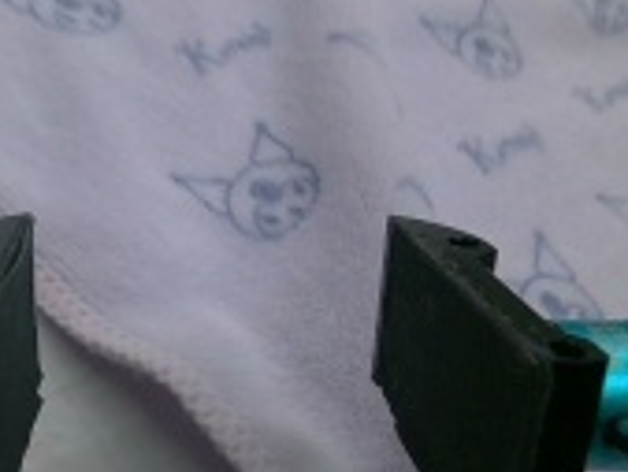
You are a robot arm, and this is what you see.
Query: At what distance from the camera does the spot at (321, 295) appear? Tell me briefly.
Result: Maybe 13.8 cm.
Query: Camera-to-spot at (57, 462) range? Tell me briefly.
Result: About 10.9 cm from the camera.
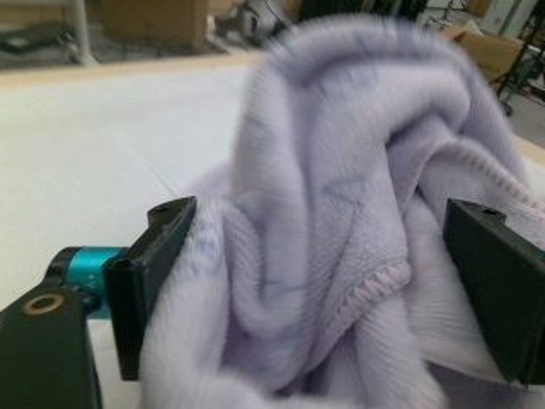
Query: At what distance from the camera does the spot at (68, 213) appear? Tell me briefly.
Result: Maybe 19.8 cm.
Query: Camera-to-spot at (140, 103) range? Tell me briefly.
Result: About 30.3 cm from the camera.
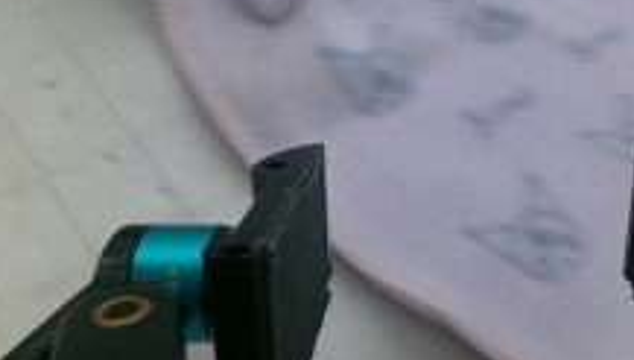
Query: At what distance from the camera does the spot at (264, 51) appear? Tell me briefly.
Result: Maybe 17.7 cm.
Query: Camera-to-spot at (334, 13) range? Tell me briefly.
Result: About 18.8 cm from the camera.
